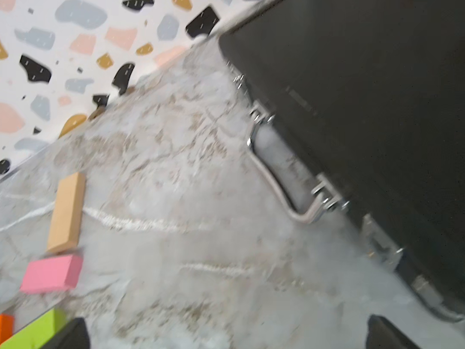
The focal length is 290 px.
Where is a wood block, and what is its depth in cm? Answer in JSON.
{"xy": [65, 226], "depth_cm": 31.7}
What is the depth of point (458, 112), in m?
0.176
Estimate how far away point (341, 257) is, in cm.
21.8
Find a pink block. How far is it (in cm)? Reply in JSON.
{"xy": [51, 274], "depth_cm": 28.7}
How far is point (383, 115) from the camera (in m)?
0.192
